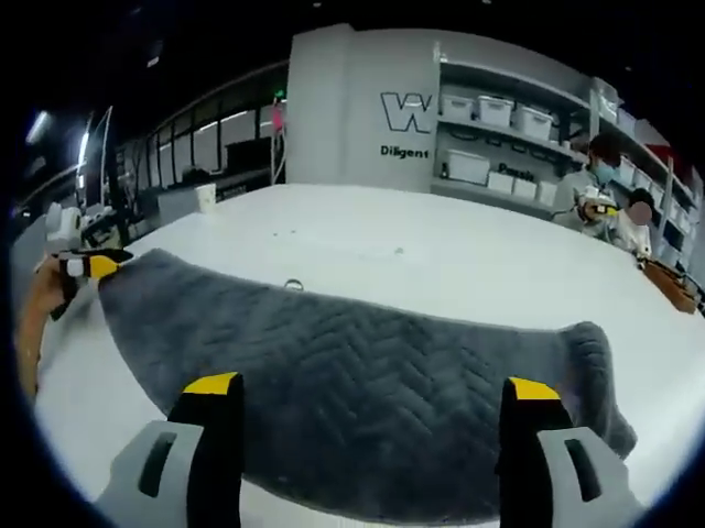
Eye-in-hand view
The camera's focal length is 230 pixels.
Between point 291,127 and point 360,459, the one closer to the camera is point 360,459.
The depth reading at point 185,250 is 0.356 m.
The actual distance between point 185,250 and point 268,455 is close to 0.422 m.
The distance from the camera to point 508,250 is 0.412 m.
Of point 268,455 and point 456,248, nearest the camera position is point 268,455.
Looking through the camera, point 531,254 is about 0.403 m away.
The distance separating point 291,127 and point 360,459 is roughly 2.841 m.
